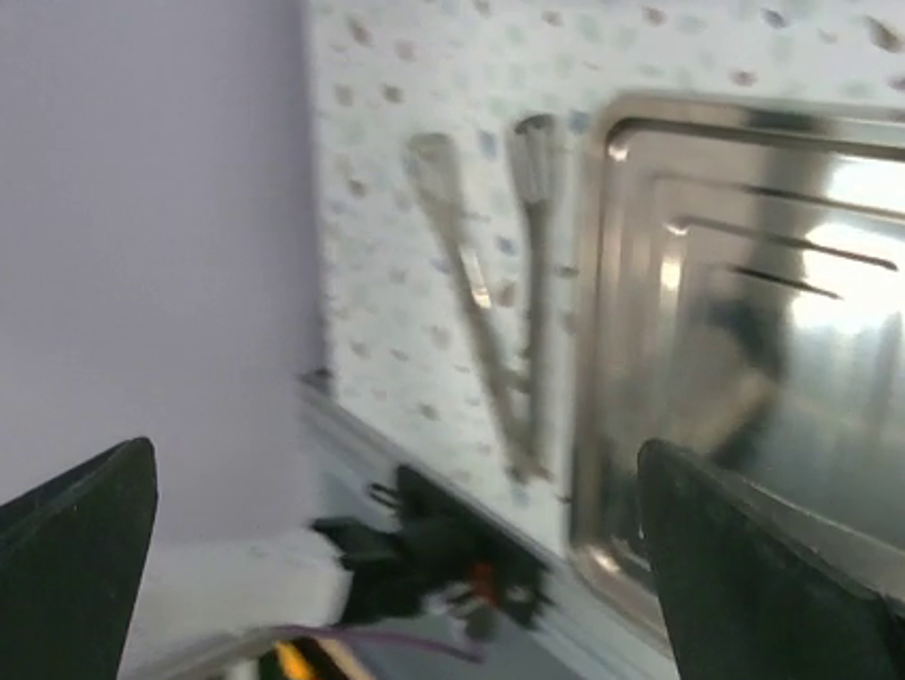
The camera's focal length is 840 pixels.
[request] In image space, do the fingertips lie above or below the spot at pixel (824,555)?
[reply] In the shot, the fingertips are above the spot at pixel (824,555).
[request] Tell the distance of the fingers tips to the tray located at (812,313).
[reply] My estimate: 0.342 m.
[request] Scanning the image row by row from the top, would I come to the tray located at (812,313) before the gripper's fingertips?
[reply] Yes.
